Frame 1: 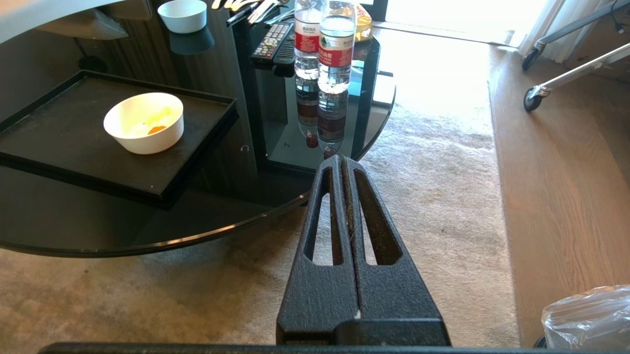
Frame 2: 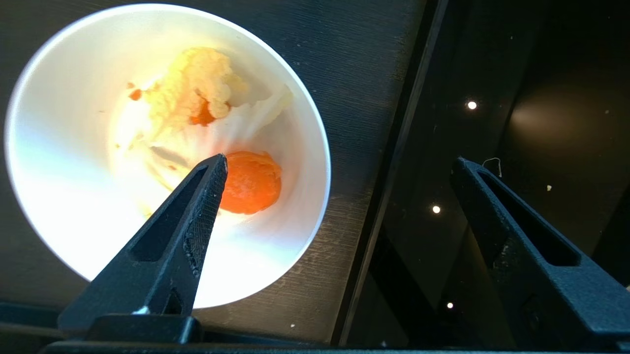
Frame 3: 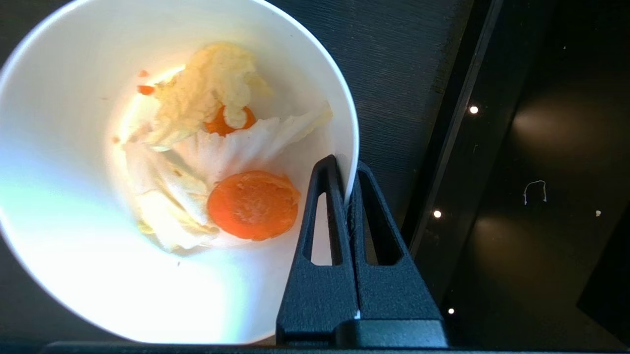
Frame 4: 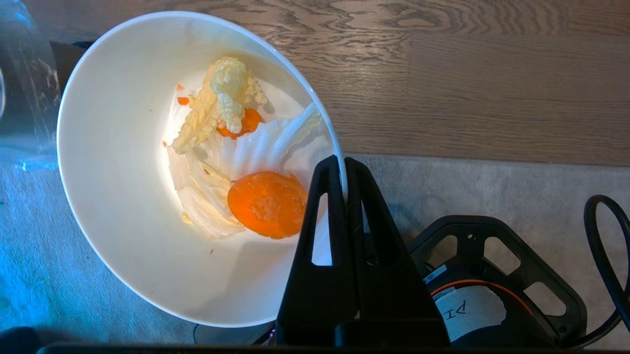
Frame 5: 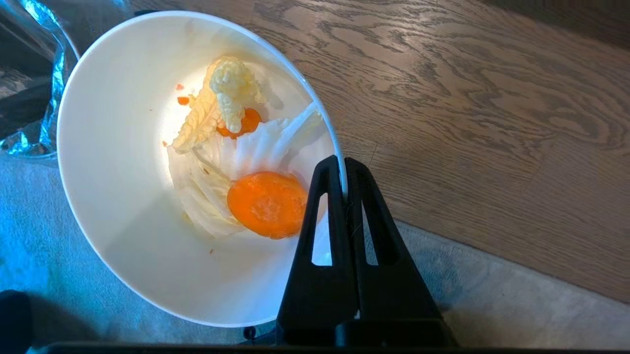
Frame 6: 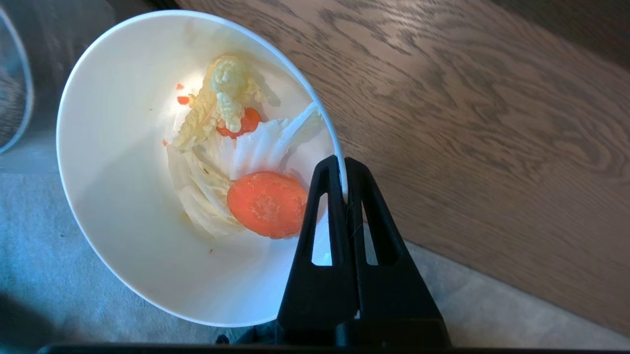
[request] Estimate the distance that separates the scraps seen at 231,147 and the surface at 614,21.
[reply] 611 millimetres
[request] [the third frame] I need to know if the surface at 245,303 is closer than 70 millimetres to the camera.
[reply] nope
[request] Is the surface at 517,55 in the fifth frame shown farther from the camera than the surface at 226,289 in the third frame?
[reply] yep
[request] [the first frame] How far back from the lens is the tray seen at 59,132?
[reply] 529 millimetres
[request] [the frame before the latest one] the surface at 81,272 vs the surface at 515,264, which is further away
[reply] the surface at 81,272
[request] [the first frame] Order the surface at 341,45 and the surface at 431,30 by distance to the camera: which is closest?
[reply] the surface at 341,45
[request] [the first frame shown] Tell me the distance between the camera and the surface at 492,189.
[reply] 1027 millimetres
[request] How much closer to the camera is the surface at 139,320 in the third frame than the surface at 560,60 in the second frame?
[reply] 39 millimetres
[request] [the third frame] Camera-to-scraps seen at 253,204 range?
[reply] 149 millimetres
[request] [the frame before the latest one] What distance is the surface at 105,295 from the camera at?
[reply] 836 millimetres
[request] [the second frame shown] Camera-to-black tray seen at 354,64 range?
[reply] 150 millimetres
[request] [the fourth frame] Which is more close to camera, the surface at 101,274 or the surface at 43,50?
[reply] the surface at 43,50
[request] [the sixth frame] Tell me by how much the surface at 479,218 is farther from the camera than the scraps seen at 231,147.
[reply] 448 millimetres
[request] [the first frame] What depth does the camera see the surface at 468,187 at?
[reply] 1029 millimetres
